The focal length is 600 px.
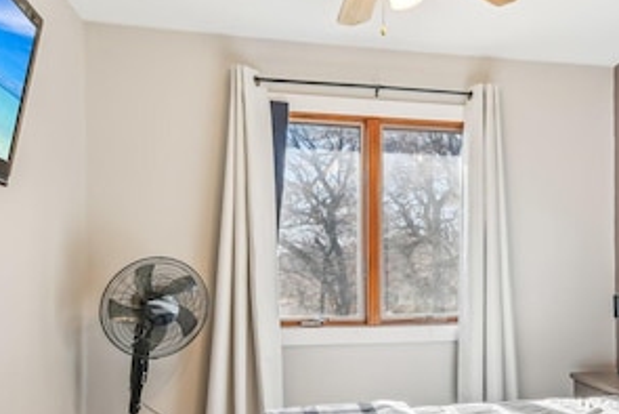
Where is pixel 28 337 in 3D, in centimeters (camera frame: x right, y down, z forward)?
(-105, 52, 254)

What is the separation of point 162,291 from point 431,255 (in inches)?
57.5

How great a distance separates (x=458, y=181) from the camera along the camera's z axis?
338 centimetres

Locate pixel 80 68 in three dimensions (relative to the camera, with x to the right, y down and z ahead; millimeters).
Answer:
(-1057, -646, 3250)

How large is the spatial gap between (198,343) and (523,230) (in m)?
1.88

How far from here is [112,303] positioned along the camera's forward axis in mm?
2798

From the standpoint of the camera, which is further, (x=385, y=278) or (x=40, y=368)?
(x=385, y=278)

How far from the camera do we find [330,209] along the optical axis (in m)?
3.41

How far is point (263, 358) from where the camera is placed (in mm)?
3079

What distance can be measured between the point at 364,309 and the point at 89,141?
1.62 m

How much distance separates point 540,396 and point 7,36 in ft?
9.61

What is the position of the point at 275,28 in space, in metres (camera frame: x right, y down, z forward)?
(-0.14, -0.88, 3.23)

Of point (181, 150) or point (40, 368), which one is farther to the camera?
point (181, 150)

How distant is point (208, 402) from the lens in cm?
304

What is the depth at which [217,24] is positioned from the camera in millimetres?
3233

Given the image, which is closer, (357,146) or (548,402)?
(548,402)

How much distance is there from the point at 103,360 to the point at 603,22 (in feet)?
9.75

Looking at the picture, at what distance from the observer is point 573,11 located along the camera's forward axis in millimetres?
2764

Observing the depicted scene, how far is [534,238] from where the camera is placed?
332 centimetres

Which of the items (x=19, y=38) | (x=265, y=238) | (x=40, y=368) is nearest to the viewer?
(x=19, y=38)

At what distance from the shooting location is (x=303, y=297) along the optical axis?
3.36 meters

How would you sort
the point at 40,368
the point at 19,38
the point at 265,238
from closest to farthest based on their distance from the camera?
the point at 19,38 → the point at 40,368 → the point at 265,238

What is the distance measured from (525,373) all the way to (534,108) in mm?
1544
